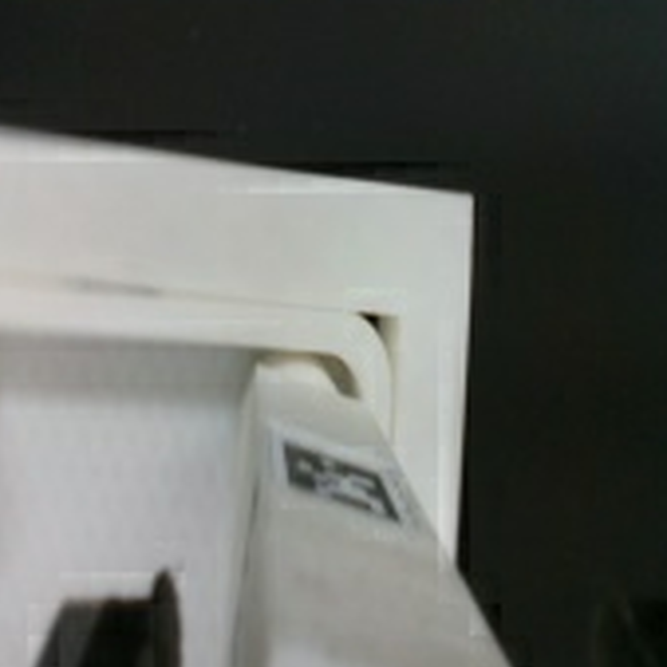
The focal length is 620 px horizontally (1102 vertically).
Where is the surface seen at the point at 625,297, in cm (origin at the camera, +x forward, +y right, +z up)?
(21.2, 10.0, 0.7)

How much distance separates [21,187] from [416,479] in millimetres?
112

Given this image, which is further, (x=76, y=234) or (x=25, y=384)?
(x=25, y=384)

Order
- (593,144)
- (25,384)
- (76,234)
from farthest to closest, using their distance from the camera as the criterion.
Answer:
(593,144), (25,384), (76,234)

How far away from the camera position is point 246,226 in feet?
0.543

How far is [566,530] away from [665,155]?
0.080m

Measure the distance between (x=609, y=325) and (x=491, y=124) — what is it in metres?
0.058

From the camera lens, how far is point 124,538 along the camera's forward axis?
0.627 ft

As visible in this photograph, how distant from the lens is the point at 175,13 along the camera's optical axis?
0.186 m

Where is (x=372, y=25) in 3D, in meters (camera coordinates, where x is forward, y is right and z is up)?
(0.195, 0.012, 0.054)

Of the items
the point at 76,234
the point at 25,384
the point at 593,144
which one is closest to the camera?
the point at 76,234

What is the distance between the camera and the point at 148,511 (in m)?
0.192

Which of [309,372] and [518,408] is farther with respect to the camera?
[518,408]

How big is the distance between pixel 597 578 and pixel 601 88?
95 millimetres

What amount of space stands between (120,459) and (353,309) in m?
0.076

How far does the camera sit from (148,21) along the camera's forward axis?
0.185 m

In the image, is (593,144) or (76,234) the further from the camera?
(593,144)

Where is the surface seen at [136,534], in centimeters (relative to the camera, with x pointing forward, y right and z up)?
(19.2, -6.0, -3.4)

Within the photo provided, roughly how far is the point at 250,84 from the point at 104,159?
0.049m

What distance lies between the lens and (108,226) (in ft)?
0.527

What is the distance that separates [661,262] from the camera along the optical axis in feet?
0.700

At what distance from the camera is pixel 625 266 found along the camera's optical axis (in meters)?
0.212

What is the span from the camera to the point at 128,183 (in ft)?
0.526
